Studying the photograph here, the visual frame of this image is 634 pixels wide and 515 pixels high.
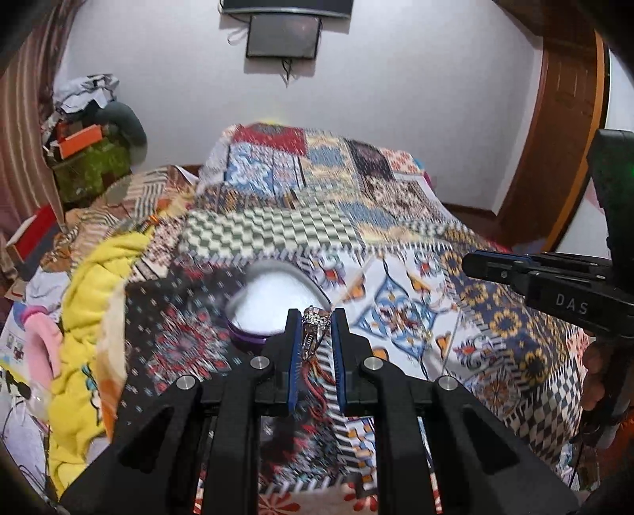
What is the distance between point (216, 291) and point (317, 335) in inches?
6.90

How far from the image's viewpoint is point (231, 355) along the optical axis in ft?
0.670

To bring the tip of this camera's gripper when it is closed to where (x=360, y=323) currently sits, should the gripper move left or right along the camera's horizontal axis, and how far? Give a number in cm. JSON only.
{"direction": "right", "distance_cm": 4.7}

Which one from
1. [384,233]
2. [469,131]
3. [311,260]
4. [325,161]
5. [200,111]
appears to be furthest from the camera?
[469,131]

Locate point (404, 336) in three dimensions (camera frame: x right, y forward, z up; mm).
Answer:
(96, 248, -90)

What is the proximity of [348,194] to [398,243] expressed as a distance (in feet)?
0.743

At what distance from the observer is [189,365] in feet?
0.598

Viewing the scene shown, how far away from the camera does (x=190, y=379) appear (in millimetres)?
65

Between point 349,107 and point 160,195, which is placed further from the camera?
point 349,107

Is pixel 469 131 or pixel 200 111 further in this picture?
pixel 469 131

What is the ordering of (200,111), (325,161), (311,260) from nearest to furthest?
1. (311,260)
2. (325,161)
3. (200,111)

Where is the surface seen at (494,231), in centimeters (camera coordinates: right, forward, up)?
(160.7, 179.3, 21.3)

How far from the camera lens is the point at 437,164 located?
5.318 feet

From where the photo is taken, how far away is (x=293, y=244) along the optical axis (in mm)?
312

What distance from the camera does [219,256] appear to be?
0.294m

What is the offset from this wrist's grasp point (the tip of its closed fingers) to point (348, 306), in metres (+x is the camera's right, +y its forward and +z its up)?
(0.035, 0.143, -0.024)

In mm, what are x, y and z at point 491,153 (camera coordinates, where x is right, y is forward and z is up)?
(1480, 1556, 865)

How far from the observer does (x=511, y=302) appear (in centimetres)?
24.0

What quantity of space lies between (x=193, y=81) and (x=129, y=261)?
133.0 cm

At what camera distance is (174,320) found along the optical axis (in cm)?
21.4

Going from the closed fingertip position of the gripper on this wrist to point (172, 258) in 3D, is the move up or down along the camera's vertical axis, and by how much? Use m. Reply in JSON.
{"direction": "up", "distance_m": 0.031}

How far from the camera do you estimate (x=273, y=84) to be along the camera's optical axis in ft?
3.815

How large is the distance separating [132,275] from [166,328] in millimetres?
115

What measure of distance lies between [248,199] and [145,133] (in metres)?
1.358

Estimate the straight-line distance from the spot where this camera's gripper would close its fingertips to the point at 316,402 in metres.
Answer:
0.100

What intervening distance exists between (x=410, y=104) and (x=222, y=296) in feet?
5.391

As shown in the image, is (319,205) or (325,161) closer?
(319,205)
